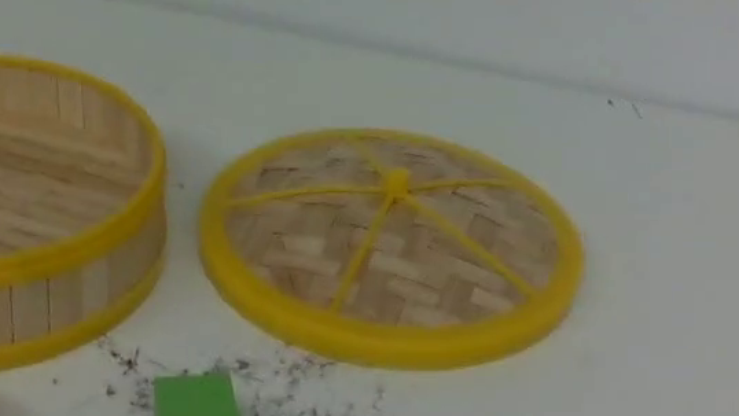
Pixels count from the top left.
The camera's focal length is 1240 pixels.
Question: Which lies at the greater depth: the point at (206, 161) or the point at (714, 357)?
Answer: the point at (206, 161)

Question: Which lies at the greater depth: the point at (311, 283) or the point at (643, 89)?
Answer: the point at (643, 89)

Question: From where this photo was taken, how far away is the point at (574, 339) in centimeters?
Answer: approximately 62.0 centimetres

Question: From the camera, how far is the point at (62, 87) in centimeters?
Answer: approximately 64.3 centimetres

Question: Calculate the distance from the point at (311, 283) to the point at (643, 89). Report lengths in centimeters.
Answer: approximately 34.8 centimetres

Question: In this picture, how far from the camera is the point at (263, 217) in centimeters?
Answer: approximately 63.0 centimetres

